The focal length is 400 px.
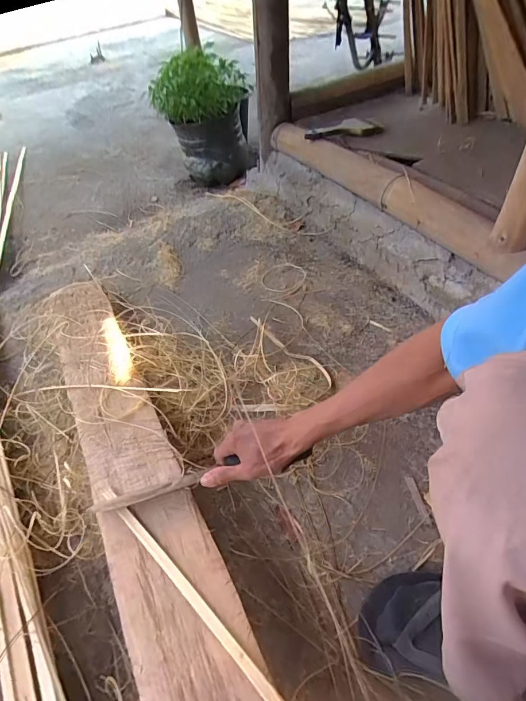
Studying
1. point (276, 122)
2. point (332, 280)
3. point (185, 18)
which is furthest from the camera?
point (185, 18)

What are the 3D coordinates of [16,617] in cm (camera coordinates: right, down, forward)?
(-30.0, 32.6, 47.8)

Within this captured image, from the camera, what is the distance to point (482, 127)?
1011 millimetres

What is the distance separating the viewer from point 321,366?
2.572 feet

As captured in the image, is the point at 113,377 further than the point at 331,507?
Yes

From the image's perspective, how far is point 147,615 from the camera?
44.4cm

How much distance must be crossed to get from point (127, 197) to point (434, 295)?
3.605 ft

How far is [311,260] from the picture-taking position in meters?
1.02

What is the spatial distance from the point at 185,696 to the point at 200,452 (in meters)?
0.33

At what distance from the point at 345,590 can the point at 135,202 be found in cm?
131.7

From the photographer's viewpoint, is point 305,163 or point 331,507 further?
point 305,163

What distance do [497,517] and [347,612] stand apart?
447mm

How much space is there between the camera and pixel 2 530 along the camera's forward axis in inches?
21.97

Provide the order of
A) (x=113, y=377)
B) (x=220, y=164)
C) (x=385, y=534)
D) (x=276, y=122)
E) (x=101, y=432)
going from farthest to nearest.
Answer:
(x=220, y=164), (x=276, y=122), (x=113, y=377), (x=101, y=432), (x=385, y=534)

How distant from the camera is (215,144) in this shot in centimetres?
128.8

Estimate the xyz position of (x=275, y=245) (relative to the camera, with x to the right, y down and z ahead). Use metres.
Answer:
(0.035, -0.286, 1.089)

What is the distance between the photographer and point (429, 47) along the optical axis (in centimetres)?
109.3

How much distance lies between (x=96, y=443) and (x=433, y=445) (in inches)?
21.45

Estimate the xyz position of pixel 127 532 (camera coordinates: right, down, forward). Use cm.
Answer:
(-17.6, 23.7, 51.5)

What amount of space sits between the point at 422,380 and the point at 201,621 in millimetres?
356

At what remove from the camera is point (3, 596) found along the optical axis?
0.50 m

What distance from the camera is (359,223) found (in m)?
0.99

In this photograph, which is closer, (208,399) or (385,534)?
(385,534)
